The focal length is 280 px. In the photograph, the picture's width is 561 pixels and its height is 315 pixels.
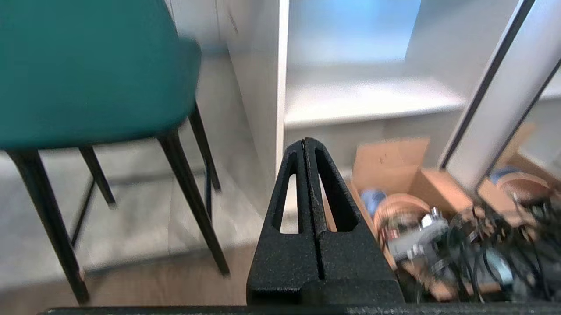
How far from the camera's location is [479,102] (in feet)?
2.643

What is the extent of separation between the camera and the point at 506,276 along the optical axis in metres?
0.559

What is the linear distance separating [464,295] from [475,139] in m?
0.489

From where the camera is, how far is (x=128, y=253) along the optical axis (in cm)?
92.1

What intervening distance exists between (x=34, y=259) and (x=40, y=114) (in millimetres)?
764

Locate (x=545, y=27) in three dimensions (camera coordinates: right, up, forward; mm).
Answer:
(590, 295, 630)

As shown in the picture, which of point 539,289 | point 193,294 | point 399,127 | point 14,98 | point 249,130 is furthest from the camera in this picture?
point 249,130

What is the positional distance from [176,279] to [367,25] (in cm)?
101.9

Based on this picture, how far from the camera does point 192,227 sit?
3.299 feet

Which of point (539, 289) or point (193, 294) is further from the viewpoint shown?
point (193, 294)

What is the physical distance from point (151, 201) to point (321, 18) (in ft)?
2.966

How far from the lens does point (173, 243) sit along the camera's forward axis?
957 mm

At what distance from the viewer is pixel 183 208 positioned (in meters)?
1.071

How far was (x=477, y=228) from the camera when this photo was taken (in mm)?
647

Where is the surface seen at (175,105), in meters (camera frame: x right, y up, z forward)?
(-0.191, 0.095, 0.502)

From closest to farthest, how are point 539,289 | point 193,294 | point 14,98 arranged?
point 14,98 → point 539,289 → point 193,294

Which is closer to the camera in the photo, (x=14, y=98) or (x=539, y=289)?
(x=14, y=98)

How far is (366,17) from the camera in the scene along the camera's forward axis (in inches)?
36.21

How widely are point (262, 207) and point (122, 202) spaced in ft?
1.791

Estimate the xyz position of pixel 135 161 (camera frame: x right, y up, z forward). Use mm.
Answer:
(-670, -14, 1286)

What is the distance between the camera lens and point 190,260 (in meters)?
0.911

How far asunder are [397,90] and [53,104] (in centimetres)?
83.7

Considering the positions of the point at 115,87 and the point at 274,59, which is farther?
the point at 274,59
